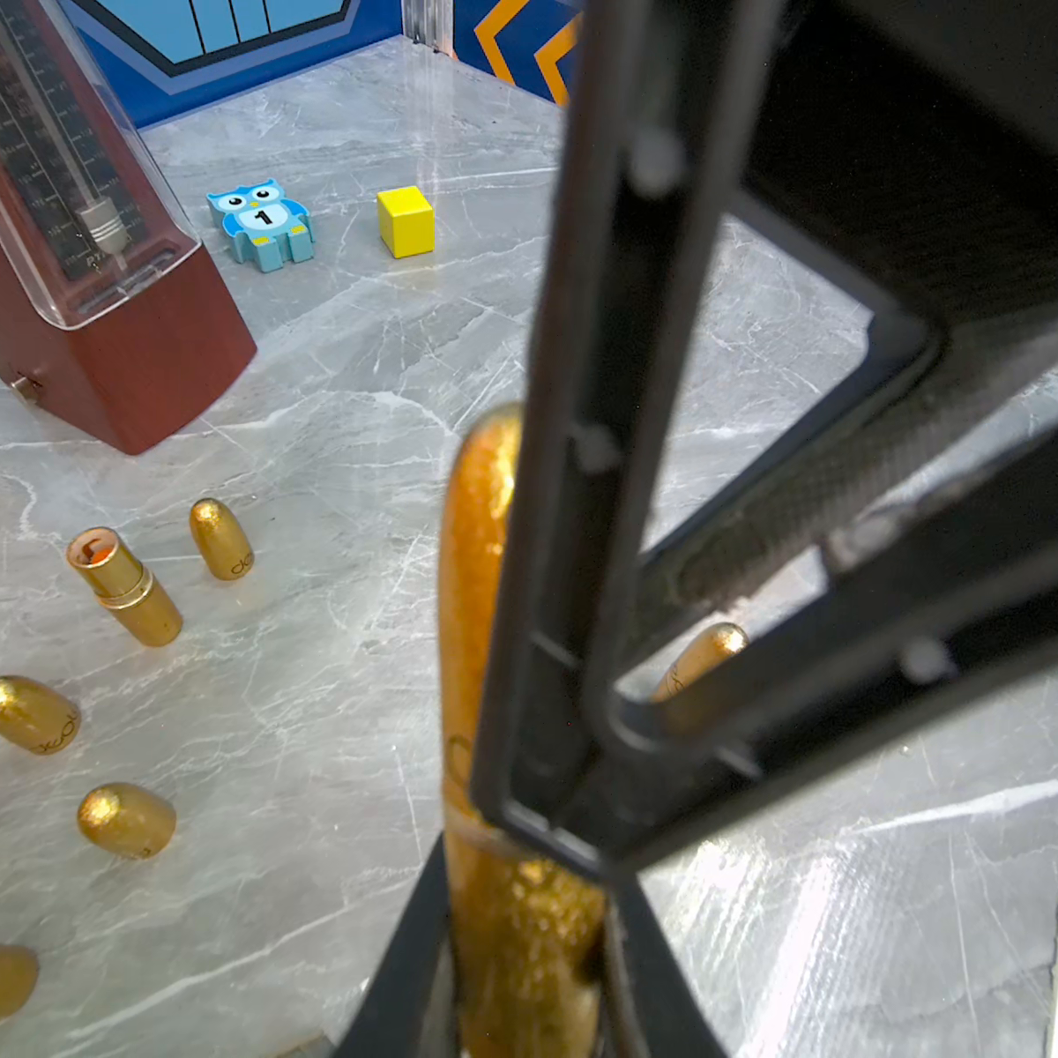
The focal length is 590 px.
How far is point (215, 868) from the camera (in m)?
0.21
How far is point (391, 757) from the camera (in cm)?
23.4
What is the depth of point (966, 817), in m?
0.25
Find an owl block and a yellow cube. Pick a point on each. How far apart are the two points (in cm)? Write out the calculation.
Owl block: at (268, 226), depth: about 38.7 cm
Yellow cube: at (403, 207), depth: about 39.6 cm
Offset in the image plane: about 8.7 cm
Depth offset = 39.6 - 38.7 = 0.9 cm
Total distance = sqrt(offset in the image plane^2 + depth offset^2) = sqrt(8.7^2 + 0.9^2) = 8.7 cm
